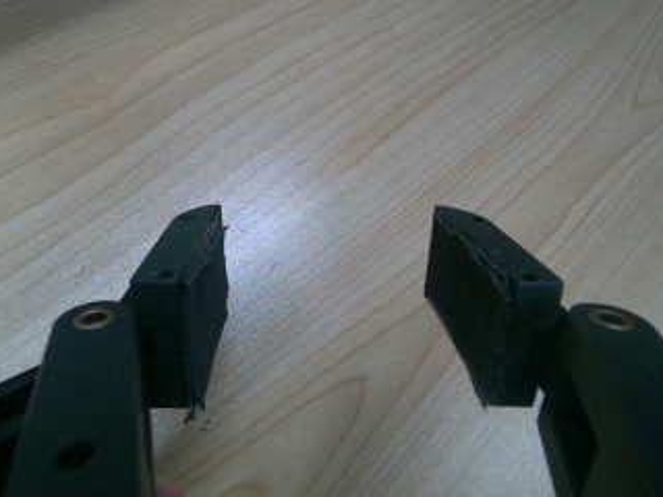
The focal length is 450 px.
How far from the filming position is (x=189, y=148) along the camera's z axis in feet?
0.471

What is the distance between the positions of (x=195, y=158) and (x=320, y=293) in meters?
0.059

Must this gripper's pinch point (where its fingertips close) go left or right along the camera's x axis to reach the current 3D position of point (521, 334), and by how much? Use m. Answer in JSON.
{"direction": "right", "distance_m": 0.030}

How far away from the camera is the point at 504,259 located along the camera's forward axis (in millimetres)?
83

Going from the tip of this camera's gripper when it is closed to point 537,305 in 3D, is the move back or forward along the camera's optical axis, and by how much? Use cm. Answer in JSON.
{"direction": "back", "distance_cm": 3.5}

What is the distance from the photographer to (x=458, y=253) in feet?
0.310

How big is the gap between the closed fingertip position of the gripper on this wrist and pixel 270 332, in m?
0.033

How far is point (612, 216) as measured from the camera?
18.0 cm

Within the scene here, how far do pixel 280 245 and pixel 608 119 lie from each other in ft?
0.519

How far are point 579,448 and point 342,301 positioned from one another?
78 mm

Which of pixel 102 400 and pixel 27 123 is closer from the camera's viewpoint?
pixel 102 400

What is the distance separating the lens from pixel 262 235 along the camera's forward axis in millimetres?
139

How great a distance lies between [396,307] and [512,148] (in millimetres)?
86

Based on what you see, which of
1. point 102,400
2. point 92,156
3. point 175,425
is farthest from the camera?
point 92,156

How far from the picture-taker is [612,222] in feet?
0.586

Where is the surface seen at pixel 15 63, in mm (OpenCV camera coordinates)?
(-103, -61, 139)

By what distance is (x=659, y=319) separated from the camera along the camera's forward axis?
6.55 inches

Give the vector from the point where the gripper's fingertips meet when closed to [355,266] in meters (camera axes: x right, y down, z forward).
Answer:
(0.006, 0.004, 0.031)

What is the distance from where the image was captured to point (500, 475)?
0.427ft

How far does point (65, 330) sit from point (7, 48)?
126mm

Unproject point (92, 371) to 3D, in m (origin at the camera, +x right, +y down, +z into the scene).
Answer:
(-0.033, 0.017, 0.060)

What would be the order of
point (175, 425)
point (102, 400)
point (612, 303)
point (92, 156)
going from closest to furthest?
1. point (102, 400)
2. point (175, 425)
3. point (92, 156)
4. point (612, 303)

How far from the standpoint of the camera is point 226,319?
0.126 meters

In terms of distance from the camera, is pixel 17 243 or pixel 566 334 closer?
pixel 566 334

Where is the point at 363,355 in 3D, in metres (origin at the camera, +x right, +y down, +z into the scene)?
(0.009, 0.031, 0.133)

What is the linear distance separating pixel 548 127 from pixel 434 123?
52mm

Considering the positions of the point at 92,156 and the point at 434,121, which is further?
the point at 434,121
